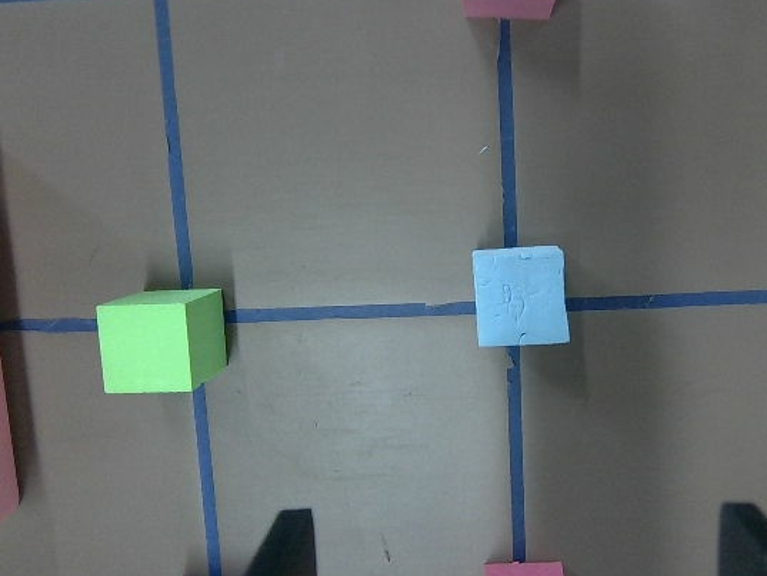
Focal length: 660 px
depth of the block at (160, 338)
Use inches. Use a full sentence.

The distance from the camera to the block at (160, 338) is 17.2 inches.

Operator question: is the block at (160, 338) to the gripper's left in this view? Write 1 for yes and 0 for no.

1

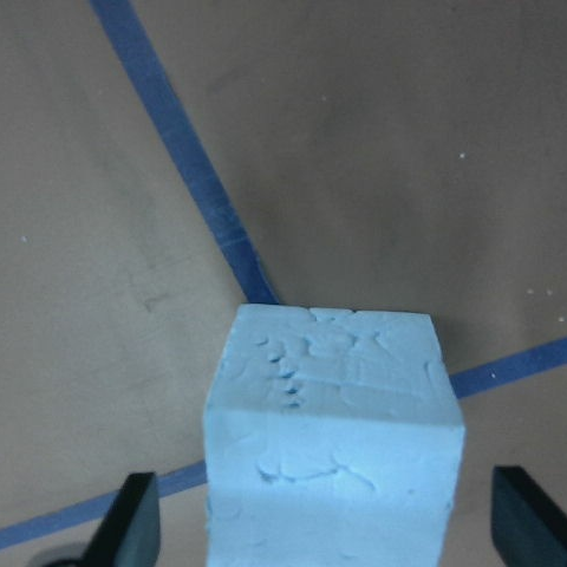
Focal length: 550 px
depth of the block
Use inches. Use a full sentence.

The distance from the camera to the block is 4.8 inches.

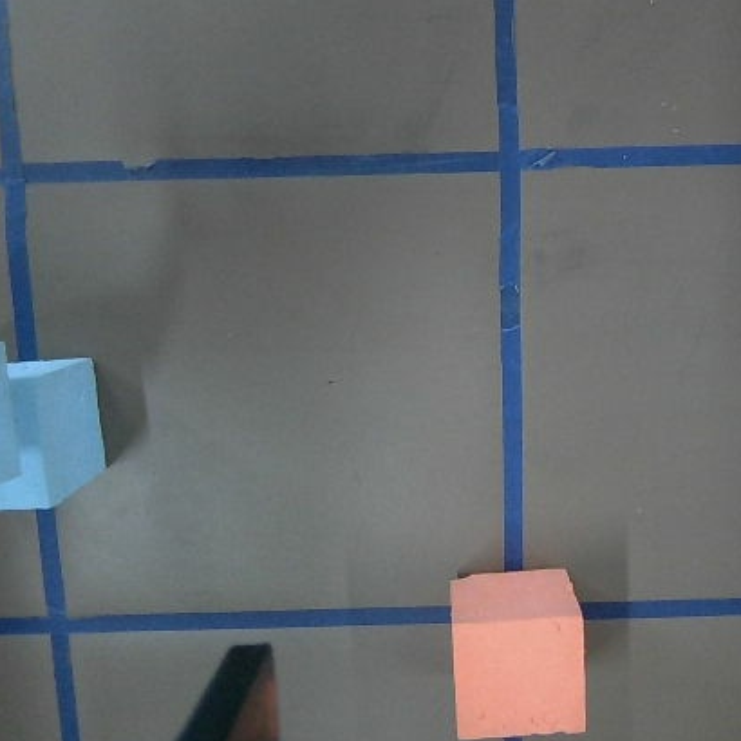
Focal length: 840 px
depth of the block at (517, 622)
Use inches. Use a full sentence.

The distance from the camera to the block at (517, 622) is 15.2 inches.

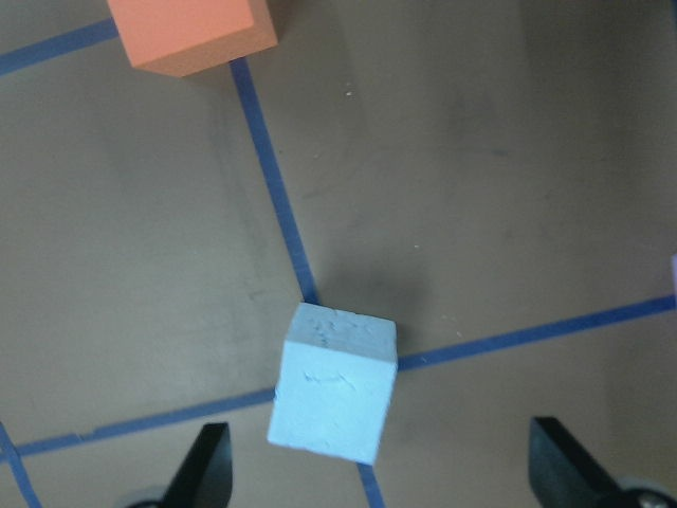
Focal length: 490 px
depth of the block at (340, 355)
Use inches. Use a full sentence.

The distance from the camera to the block at (340, 355) is 9.6 inches.

